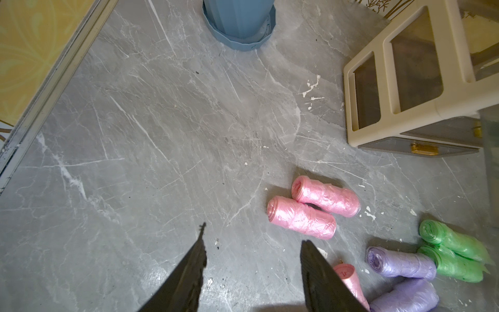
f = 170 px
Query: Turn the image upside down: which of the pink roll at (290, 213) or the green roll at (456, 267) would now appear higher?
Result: the green roll
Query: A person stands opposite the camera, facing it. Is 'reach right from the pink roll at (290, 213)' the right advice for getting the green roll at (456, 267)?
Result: no
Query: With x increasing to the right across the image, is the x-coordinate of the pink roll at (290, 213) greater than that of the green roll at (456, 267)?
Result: no
